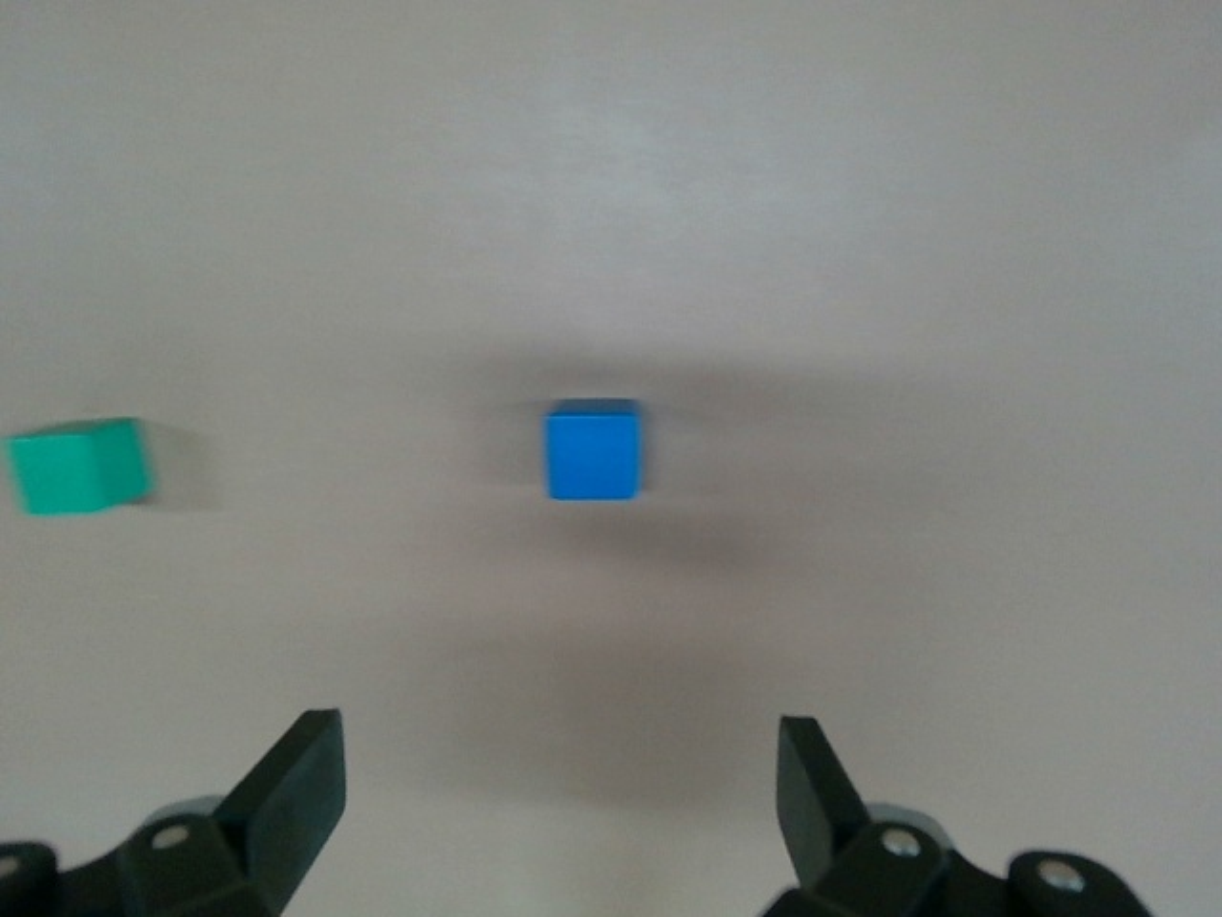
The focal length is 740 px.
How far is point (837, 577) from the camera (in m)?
0.47
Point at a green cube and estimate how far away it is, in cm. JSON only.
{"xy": [86, 467], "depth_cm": 42.8}
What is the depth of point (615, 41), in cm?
39.9
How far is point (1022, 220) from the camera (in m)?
0.41
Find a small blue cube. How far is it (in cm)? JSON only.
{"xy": [592, 434], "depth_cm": 40.8}
